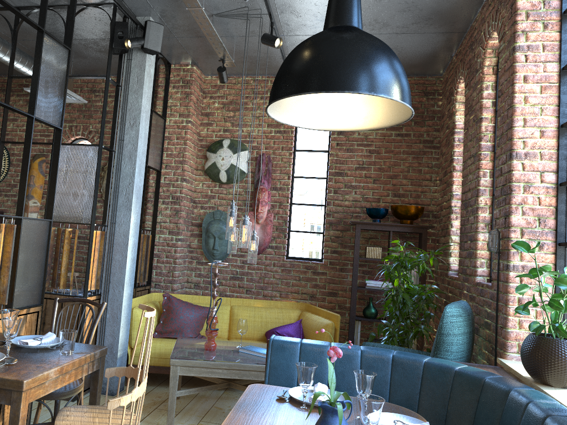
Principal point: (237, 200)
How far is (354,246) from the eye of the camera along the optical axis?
5276 mm

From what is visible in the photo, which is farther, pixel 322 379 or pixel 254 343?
pixel 254 343

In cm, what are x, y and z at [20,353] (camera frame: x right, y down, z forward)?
(-110, 78, 248)

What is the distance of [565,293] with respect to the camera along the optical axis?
224 cm

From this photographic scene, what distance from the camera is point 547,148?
284 cm

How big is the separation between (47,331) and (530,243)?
3.56 meters

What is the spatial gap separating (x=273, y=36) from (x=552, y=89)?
1.97m

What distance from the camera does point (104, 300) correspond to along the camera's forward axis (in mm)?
4204

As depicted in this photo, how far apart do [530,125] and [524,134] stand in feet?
0.20

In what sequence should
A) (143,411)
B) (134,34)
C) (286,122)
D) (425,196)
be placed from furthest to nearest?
(425,196) > (134,34) > (143,411) > (286,122)

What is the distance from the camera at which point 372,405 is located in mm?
1700

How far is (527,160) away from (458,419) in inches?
60.0

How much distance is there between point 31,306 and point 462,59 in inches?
160

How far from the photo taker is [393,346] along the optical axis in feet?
12.1

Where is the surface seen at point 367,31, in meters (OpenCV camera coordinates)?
(1.16, -1.50, 4.36)

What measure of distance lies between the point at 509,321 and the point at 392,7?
8.22 ft

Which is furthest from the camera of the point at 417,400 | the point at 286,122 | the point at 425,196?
the point at 425,196

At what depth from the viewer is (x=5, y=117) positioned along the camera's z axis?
14.2 feet

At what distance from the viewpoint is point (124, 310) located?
4200mm

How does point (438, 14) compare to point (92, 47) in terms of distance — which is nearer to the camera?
point (438, 14)

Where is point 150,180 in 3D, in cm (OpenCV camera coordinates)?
(-97, -22, 547)

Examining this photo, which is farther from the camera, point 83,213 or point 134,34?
point 134,34

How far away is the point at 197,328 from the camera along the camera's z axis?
4824mm
